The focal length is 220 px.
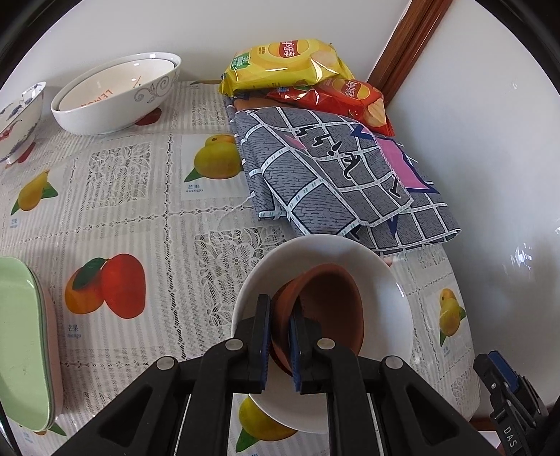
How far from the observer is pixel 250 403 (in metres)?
0.122

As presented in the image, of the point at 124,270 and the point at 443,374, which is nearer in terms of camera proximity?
the point at 124,270

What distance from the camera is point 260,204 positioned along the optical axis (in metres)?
0.185

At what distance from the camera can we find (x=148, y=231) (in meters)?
0.166

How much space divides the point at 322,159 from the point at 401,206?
10.3 cm

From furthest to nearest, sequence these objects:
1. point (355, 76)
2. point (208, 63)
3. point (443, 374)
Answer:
point (355, 76) > point (208, 63) > point (443, 374)

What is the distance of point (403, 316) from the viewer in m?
0.129

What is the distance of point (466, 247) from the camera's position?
32.5 centimetres

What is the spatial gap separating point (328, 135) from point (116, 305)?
26.4cm

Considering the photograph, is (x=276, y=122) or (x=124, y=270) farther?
(x=276, y=122)

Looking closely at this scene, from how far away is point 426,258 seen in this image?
0.800 feet

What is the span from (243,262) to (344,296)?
8.9cm

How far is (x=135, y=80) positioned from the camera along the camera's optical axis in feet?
0.798

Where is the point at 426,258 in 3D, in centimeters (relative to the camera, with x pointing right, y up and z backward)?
(19.4, -3.6, -24.4)

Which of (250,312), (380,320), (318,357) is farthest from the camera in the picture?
(380,320)

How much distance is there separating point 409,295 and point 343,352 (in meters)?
0.187

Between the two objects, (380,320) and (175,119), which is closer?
(380,320)

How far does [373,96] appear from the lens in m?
0.287

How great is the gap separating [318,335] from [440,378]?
237mm

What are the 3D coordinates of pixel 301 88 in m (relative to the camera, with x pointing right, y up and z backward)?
(0.032, 0.212, -0.288)

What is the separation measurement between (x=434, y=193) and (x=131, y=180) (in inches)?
14.61

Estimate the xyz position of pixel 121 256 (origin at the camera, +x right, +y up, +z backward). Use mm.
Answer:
(-131, -21, -148)

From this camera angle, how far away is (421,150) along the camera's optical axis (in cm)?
39.5
